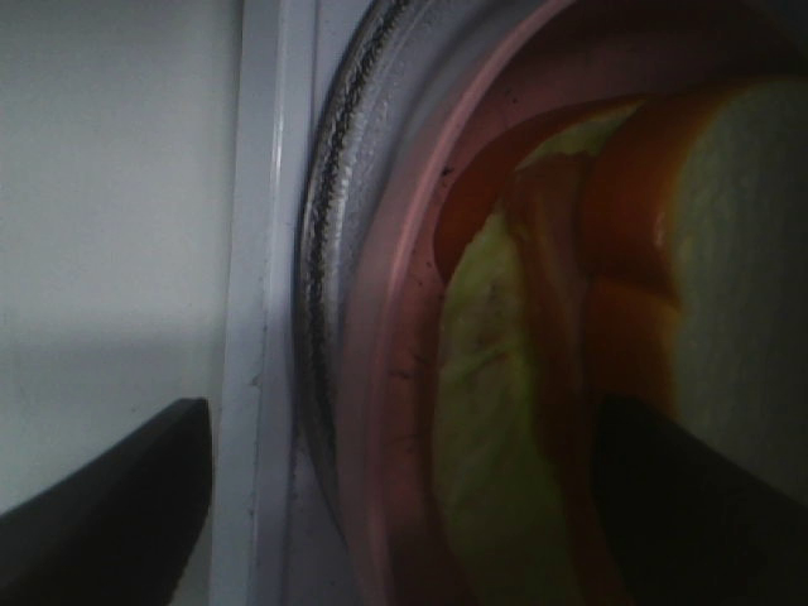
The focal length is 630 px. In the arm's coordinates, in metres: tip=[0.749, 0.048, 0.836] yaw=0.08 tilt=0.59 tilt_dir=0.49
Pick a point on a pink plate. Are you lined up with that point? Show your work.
Pink plate: pixel (386, 378)
Spot straight below the gripper: (338, 401)
Gap right in the picture ≈ -0.006 m, after correcting for the viewing angle (in raw pixels, the point is right of the landing spot)
Gap up in the picture ≈ 0.014 m
Picture right, in the arm's axes = (cos(yaw), sin(yaw)) = (cos(0.08), sin(0.08)) = (0.997, 0.080)
Picture up, in the arm's axes = (-sin(yaw), cos(yaw)) = (-0.080, 0.997)
Move = gap right × picture right + gap up × picture up = -0.006 × (0.997, 0.080) + 0.014 × (-0.080, 0.997) = (-0.007, 0.013) m
New position = tip + move = (0.749, 0.048) + (-0.007, 0.013) = (0.742, 0.061) m
Distance to move = √((-0.007)² + 0.013²) = 0.015 m
Lined up (within 0.02 m)? 0.015 < 0.02, so yes
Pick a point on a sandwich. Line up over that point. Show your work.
Sandwich: pixel (570, 292)
Spot straight below the gripper: (338, 401)
Gap right in the picture ≈ 0.045 m
Gap up in the picture ≈ 0.024 m
Picture right, in the arm's axes = (cos(yaw), sin(yaw)) = (cos(0.08), sin(0.08)) = (0.997, 0.080)
Picture up, in the arm's axes = (-sin(yaw), cos(yaw)) = (-0.080, 0.997)
Move = gap right × picture right + gap up × picture up = 0.045 × (0.997, 0.080) + 0.024 × (-0.080, 0.997) = (0.043, 0.028) m
New position = tip + move = (0.749, 0.048) + (0.043, 0.028) = (0.792, 0.076) m
Distance to move = √(0.043² + 0.028²) = 0.051 m
Lined up already (within 0.02 m)? 0.051 ≥ 0.02, so no
